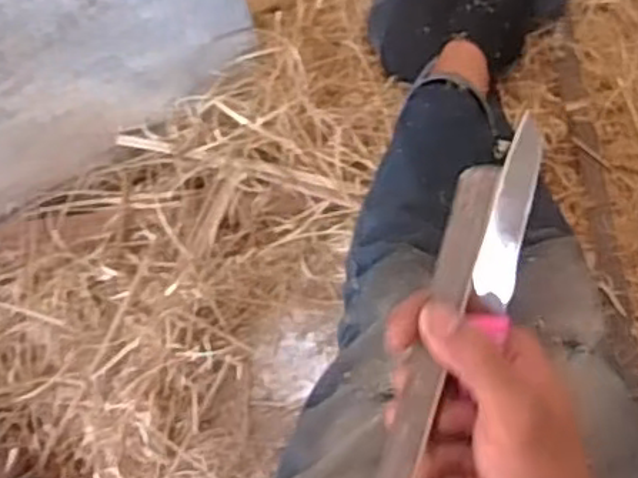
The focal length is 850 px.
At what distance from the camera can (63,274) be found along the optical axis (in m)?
1.011

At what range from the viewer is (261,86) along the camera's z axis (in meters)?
1.026

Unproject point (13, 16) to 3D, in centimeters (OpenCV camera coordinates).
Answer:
(-27.8, -20.6, 83.4)

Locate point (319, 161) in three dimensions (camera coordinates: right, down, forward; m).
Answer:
(0.002, -0.093, 1.029)

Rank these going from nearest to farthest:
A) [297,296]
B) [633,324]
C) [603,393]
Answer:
[603,393], [633,324], [297,296]

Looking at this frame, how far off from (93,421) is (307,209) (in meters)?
0.330

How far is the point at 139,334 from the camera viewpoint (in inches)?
37.86

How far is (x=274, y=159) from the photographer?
3.378 feet

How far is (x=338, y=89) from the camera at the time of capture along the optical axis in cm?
107.2

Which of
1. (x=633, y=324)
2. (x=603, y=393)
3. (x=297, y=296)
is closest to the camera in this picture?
(x=603, y=393)

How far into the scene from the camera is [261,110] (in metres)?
1.027

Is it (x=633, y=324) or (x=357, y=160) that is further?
(x=357, y=160)

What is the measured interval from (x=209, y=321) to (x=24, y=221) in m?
0.252

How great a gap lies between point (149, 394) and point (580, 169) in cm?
54.9

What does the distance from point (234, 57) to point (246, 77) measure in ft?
0.086

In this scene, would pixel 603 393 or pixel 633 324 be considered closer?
pixel 603 393

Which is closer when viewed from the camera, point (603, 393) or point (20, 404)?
point (603, 393)

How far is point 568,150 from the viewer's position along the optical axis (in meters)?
0.994

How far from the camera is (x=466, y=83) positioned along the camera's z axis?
0.874m

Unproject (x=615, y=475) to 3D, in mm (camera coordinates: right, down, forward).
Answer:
(220, 176, 606)

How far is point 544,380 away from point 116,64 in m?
0.694

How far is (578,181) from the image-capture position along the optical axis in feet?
3.213

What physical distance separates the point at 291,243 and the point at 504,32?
1.142 feet
